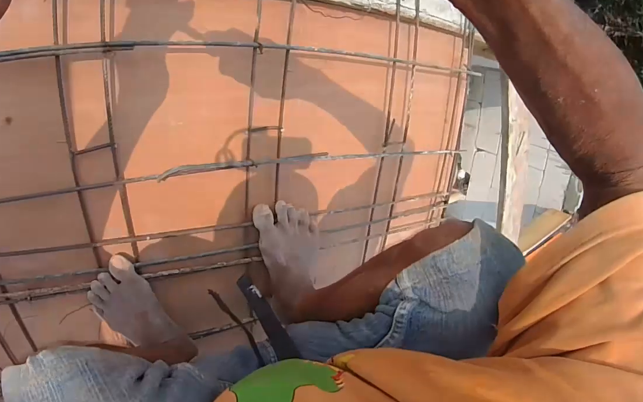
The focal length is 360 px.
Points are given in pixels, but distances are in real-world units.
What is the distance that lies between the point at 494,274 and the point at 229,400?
0.20 meters

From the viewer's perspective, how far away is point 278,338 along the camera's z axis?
0.42 metres

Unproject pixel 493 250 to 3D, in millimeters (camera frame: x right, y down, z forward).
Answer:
(131, 40, 248)

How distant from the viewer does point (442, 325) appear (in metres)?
0.24

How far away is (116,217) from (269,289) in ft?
0.93

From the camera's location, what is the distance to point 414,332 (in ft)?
0.84

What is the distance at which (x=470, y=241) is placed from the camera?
243mm

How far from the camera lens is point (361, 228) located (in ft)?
2.23

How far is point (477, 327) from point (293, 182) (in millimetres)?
374

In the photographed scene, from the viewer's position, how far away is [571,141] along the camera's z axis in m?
0.18

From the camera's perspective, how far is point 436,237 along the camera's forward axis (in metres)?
0.28

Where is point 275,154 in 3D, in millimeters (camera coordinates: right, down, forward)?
(-65, -66, 502)

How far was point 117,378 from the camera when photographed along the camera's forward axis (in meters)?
0.16

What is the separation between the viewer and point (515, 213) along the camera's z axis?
106.4 cm

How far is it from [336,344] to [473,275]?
6.30 inches

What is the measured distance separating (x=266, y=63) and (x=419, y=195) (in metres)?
0.45

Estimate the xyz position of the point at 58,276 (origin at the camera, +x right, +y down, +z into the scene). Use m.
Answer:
(-0.346, 0.111, 0.376)
